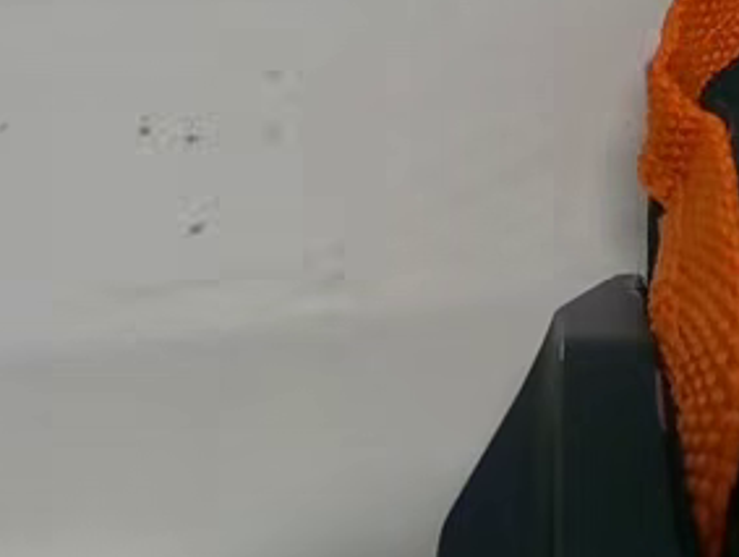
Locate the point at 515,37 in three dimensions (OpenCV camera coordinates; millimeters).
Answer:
(18, -29, 123)

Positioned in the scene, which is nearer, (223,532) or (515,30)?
(223,532)

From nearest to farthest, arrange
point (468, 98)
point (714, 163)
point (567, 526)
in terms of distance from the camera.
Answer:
point (567, 526), point (714, 163), point (468, 98)

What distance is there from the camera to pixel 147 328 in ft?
0.352

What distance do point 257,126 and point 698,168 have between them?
1.96 inches

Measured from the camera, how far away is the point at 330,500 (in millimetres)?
100

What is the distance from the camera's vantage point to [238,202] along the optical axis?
11.4 cm

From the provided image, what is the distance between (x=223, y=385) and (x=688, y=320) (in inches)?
1.93

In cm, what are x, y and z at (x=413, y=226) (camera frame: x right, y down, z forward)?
(0.5, -0.6, 11.3)

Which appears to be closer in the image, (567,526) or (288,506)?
(567,526)

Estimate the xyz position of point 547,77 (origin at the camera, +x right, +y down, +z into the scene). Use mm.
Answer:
(21, -24, 120)

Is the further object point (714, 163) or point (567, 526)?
point (714, 163)

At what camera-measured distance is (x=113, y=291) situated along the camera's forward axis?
0.109 m

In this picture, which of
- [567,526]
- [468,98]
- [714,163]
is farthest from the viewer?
[468,98]

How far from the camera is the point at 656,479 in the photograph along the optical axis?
0.063 m

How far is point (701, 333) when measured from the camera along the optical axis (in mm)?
71

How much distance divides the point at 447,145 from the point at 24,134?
45 millimetres

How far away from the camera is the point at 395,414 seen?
103mm

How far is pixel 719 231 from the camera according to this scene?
3.20 inches

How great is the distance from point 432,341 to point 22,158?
0.048 meters

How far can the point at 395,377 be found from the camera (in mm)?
105

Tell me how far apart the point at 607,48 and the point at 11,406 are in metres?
0.075
